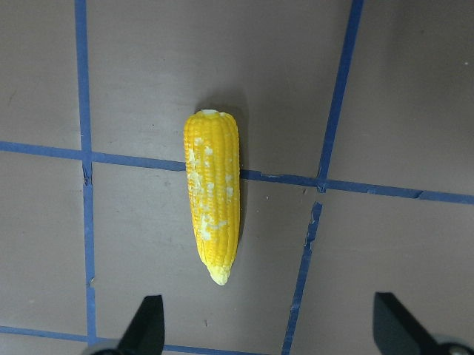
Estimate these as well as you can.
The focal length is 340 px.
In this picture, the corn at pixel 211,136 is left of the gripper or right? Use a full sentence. To line up with the corn at pixel 211,136, the gripper must shift left.
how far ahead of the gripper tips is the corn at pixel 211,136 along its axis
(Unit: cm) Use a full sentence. The along-axis distance from the fingertips to the corn at pixel 211,136 works out to 14 centimetres.
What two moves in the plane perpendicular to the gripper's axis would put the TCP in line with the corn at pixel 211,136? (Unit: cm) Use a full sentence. To center the corn at pixel 211,136 on the tool axis, the gripper moves 4 centimetres left and 8 centimetres up.
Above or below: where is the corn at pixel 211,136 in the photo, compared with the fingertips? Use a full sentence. The corn at pixel 211,136 appears above the fingertips in the photo.
